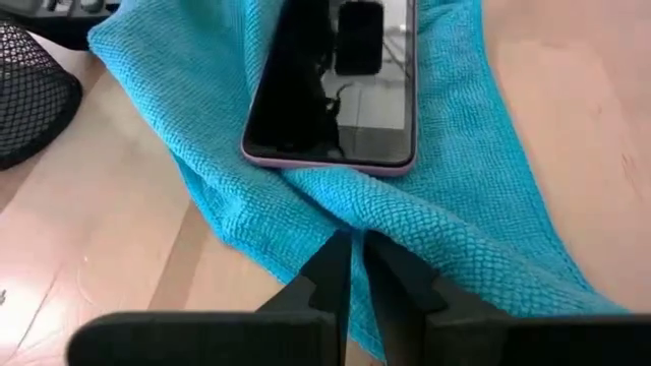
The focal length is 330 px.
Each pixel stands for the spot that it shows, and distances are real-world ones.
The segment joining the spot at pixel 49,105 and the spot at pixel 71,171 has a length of 5.2 cm.
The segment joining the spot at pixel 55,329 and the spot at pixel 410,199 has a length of 14.4 cm.
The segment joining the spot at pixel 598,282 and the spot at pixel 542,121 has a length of 8.1 cm.
